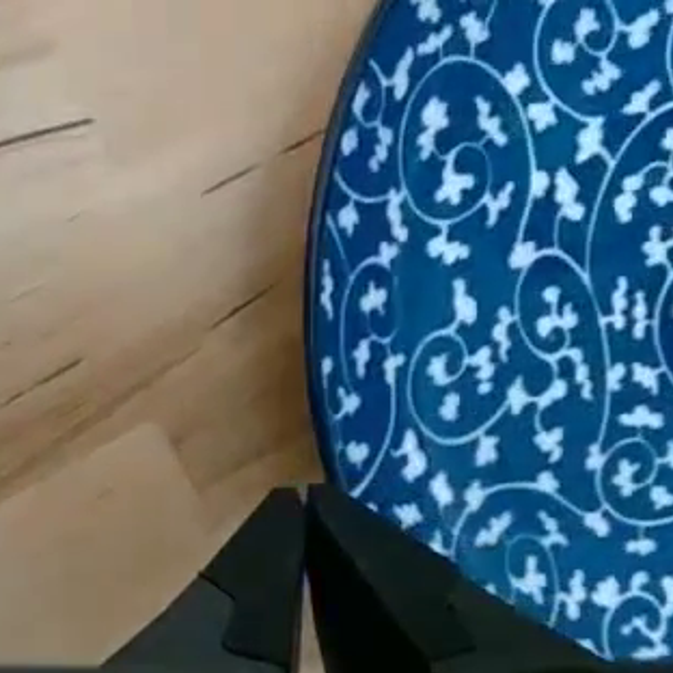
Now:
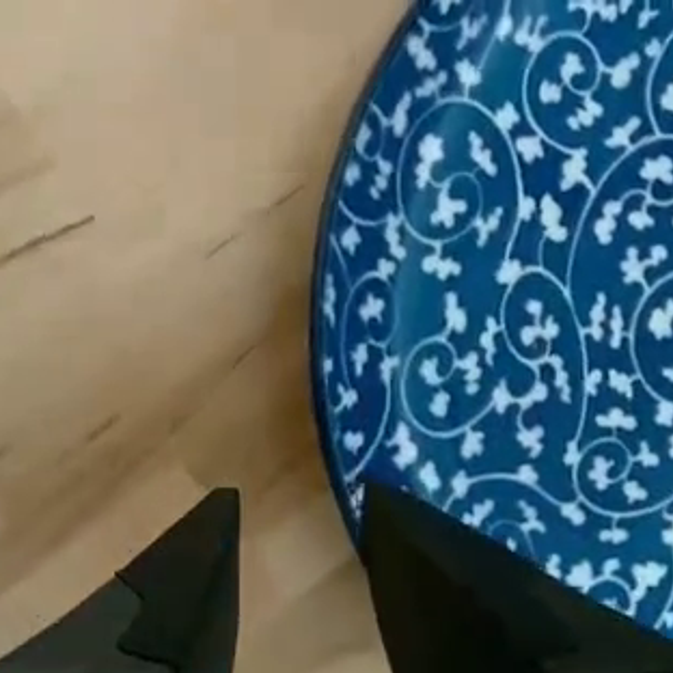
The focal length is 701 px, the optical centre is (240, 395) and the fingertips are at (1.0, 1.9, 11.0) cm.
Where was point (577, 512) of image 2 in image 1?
[601, 521]
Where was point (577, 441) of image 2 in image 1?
[599, 443]
